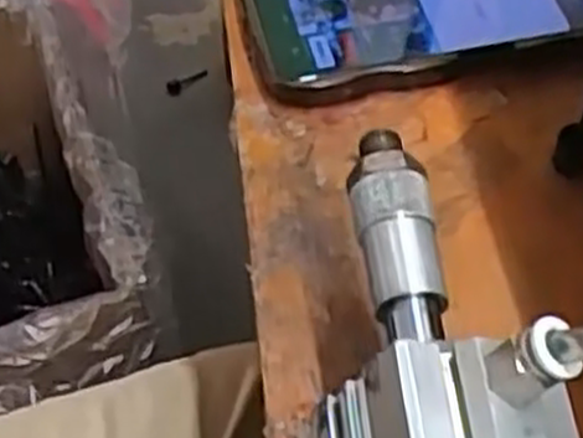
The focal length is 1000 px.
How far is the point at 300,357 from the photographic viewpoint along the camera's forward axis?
344mm

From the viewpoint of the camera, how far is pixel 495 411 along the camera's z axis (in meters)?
0.233

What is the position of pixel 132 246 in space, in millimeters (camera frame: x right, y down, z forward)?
(-108, 19, 674)

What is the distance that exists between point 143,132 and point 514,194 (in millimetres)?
1096

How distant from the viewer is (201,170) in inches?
58.68

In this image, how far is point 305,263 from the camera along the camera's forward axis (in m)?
0.364

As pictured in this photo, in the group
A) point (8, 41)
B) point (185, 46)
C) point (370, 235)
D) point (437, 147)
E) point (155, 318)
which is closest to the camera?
point (370, 235)

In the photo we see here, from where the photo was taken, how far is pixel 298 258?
0.367 m

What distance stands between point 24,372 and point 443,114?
1.142 ft

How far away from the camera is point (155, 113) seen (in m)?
1.397

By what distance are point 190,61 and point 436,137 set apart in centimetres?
96.8

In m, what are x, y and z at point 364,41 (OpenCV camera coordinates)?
(0.030, -0.073, 0.410)

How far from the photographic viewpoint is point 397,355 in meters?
0.239

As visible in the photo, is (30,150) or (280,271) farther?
(30,150)

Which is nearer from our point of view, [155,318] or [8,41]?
[155,318]

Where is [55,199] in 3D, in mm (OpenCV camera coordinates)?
(-235, -20, 983)

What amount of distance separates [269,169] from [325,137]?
27mm

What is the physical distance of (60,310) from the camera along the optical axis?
2.106ft

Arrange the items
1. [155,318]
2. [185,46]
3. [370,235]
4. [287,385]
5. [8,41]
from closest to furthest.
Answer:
[370,235]
[287,385]
[155,318]
[8,41]
[185,46]

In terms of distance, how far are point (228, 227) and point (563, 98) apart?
1.206 meters

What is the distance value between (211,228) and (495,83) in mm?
1208

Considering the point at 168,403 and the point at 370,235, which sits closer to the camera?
the point at 370,235

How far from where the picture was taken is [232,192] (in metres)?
1.516
